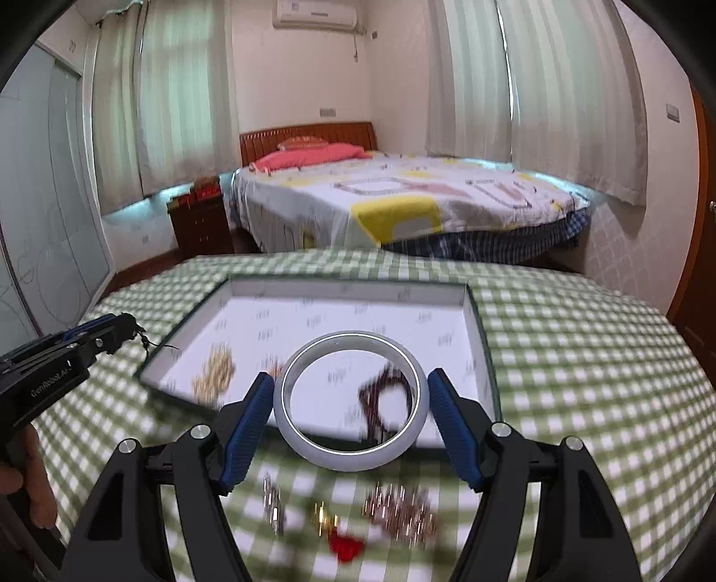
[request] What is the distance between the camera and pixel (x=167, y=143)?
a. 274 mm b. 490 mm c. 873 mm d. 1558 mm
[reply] d
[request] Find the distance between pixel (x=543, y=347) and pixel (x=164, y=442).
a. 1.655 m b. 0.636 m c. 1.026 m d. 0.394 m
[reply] d
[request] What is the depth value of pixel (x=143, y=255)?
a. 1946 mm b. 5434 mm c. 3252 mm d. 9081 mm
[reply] a
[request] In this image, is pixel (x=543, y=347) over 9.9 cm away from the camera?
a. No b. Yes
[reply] b
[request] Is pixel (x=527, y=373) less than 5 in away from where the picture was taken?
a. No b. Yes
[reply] a
